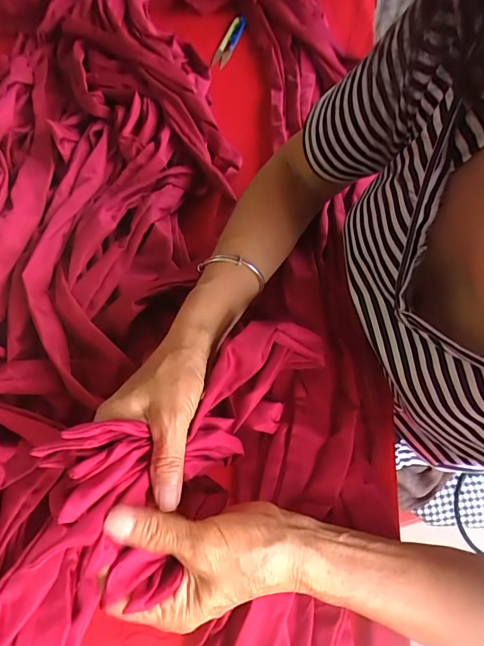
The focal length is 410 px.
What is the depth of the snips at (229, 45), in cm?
60.7
